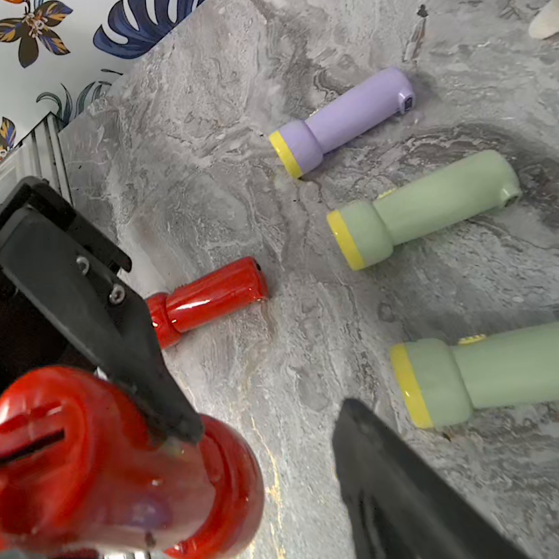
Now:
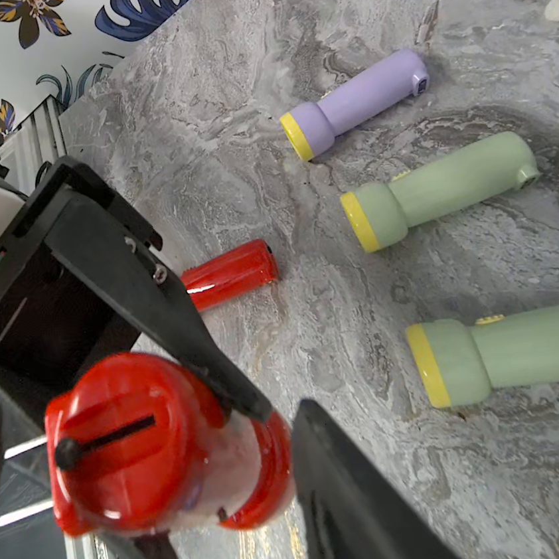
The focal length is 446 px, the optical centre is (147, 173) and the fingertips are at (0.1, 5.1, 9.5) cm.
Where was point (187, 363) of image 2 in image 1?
[116, 380]
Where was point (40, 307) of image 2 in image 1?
out of view
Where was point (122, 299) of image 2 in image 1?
[63, 317]
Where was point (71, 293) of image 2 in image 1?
[27, 311]
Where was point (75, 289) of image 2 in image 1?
[29, 306]
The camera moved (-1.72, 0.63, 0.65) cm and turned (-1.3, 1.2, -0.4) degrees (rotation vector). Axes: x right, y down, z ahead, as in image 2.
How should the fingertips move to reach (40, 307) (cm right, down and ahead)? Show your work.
In image 1: out of view, so can't triangulate
Depth ≈ 15.6 cm
Right of the camera ≈ -3.7 cm
Down from the camera ≈ 4.3 cm
From the fingertips = (right, down, depth) - fingertips = (-3.7, 4.3, 15.6) - (0.1, 5.1, 9.5) = (-3.8, -0.8, 6.1) cm
Between the fingers? no
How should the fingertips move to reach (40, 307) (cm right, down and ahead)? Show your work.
In image 1: out of view, so can't triangulate
Depth ≈ 15.6 cm
Right of the camera ≈ -3.8 cm
Down from the camera ≈ 4.3 cm
From the fingertips = (right, down, depth) - fingertips = (-3.8, 4.3, 15.6) - (0.1, 5.1, 9.5) = (-3.9, -0.8, 6.1) cm
Between the fingers? no
